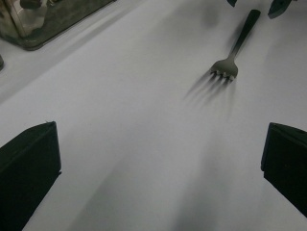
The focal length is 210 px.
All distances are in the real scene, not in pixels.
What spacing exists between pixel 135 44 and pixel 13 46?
118 millimetres

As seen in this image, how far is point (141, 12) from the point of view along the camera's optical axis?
0.257 m

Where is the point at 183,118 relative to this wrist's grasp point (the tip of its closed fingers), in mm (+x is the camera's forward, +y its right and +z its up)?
(47, 20, 6)

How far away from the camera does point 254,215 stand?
0.401 feet

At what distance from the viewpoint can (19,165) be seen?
0.060m

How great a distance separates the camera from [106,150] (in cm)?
13.7

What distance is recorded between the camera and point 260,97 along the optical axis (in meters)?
0.184

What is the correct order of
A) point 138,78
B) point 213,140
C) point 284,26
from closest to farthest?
point 213,140 → point 138,78 → point 284,26

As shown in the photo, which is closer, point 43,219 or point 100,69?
point 43,219

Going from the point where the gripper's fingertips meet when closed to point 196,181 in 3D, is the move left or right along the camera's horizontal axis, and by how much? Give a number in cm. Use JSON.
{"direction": "right", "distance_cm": 2.4}

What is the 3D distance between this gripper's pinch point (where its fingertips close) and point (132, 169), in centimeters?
3.6

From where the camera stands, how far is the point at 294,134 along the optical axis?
2.93 inches

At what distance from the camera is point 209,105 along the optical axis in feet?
0.564

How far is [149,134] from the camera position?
0.149 meters

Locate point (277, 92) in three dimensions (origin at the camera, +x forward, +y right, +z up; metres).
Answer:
(0.191, 0.110, 0.021)

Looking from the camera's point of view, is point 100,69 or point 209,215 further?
point 100,69

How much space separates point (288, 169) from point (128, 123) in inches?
4.03

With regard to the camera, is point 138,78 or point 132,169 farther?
point 138,78

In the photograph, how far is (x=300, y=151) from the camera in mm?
69

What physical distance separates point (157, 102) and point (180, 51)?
0.076 meters

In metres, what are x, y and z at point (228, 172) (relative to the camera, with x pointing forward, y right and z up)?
(0.137, 0.048, -0.037)

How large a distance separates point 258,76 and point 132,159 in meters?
0.146

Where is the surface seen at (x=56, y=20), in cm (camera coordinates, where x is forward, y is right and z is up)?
(19.6, -9.5, 9.2)

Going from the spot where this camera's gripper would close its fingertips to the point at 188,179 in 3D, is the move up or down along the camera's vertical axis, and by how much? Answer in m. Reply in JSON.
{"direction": "down", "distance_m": 0.032}

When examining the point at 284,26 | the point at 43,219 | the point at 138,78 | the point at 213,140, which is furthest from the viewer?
the point at 284,26

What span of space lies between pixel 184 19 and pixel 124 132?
0.179 metres

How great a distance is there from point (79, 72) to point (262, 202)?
166 mm
